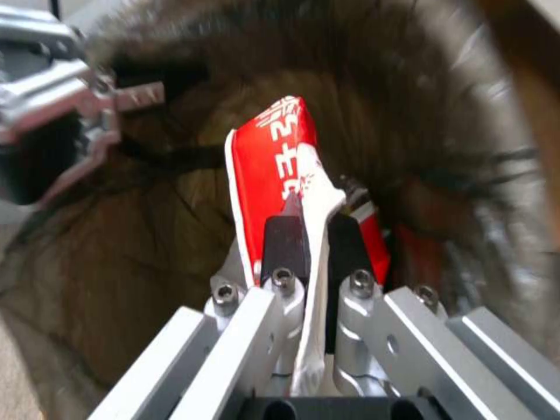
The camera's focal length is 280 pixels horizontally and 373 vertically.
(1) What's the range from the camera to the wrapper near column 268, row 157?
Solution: around 16.5 cm
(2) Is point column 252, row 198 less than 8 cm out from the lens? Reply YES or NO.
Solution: NO
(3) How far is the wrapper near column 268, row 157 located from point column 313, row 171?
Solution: around 4.2 cm
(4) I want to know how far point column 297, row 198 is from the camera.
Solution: around 12.9 cm
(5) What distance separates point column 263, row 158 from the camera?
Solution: around 16.7 cm
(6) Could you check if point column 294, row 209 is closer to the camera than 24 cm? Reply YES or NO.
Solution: YES
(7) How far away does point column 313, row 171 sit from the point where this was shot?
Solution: around 13.1 cm
